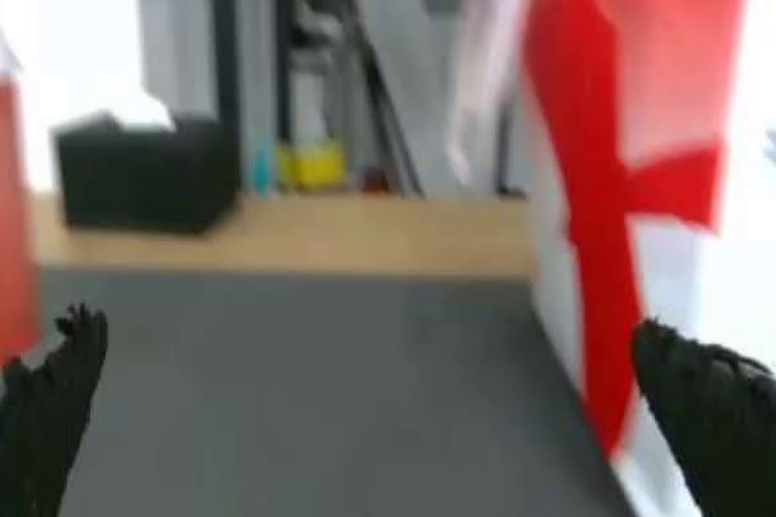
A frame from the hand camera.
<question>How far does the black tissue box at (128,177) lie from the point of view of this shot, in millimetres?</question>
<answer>Roughly 764 millimetres</answer>
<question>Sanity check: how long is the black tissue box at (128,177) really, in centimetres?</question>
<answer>Roughly 22.7 centimetres</answer>
